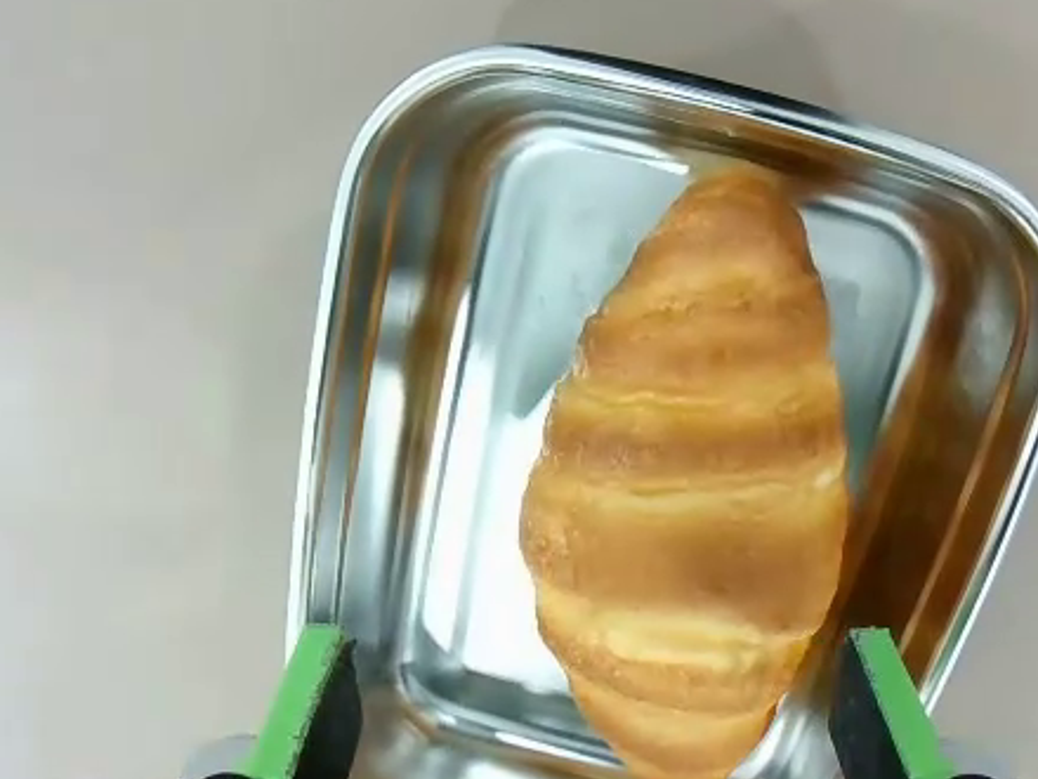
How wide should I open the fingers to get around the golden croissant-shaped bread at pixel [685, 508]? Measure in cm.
~6.2 centimetres
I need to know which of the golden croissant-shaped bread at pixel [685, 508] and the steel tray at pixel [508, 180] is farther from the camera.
The steel tray
